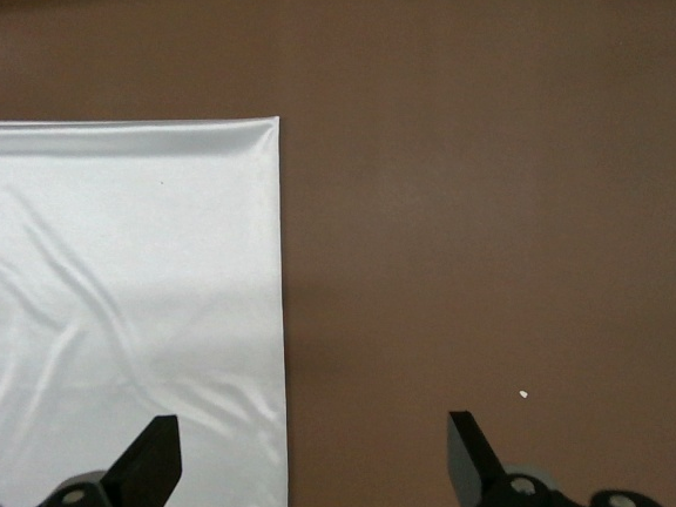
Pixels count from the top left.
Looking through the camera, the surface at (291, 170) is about 0.56 m away.
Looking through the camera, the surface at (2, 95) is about 0.57 m away.
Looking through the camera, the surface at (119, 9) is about 0.56 m away.
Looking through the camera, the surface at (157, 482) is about 0.13 m away.
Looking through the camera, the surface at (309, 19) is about 0.56 m away.
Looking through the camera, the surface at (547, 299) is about 0.56 m away.
